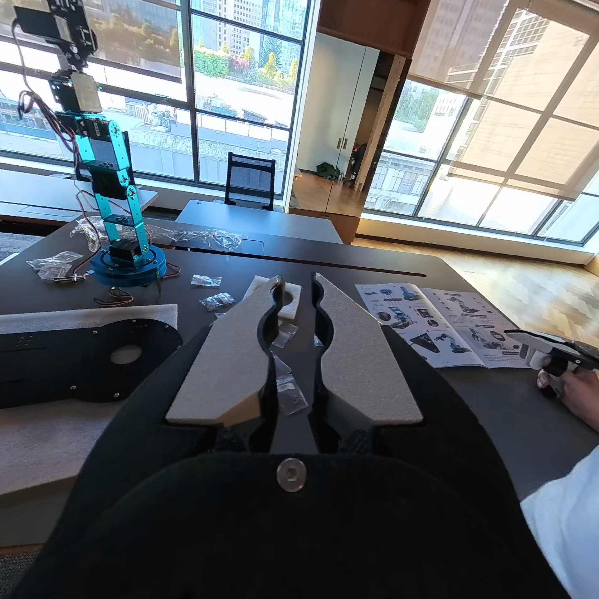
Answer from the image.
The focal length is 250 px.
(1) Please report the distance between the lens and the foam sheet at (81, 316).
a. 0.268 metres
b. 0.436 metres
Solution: b
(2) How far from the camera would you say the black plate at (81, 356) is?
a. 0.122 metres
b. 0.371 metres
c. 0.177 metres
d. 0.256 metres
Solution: b
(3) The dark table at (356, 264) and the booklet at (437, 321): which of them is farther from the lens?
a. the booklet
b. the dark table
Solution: b
